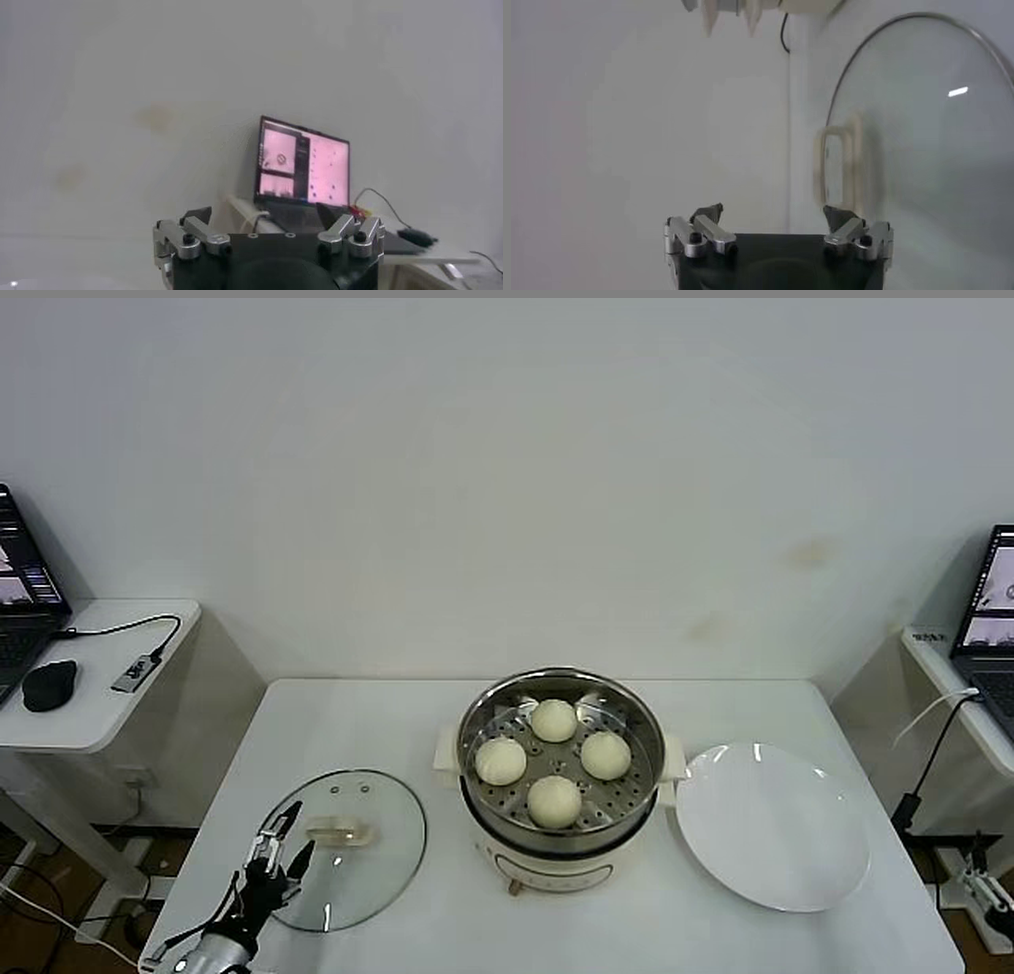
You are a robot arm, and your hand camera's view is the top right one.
**Question:** Depth estimate for the cover located at (921, 134), please.
**Answer:** around 8.4 inches

**Question:** Estimate the true distance between pixel (644, 150) and the cover located at (921, 134).
**Answer:** around 22.8 inches

**Question:** how much behind pixel (861, 104) is pixel (724, 217)
**Answer:** around 12.5 inches

